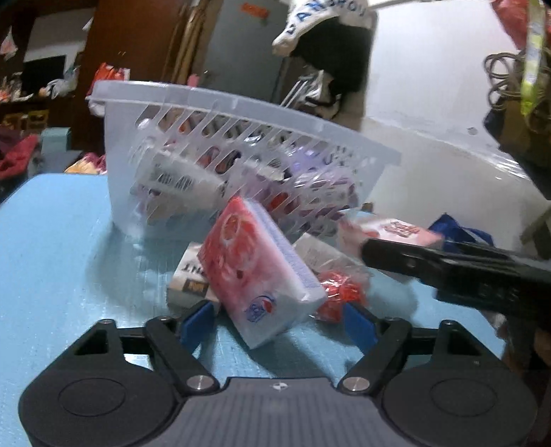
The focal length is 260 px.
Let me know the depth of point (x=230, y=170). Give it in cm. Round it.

20 cm

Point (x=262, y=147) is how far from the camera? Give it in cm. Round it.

19 cm

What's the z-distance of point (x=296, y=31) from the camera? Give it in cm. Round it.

89 cm

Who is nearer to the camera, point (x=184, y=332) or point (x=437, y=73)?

point (x=184, y=332)

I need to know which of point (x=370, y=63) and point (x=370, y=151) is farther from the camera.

point (x=370, y=63)

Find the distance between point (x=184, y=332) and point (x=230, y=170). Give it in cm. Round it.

13 cm

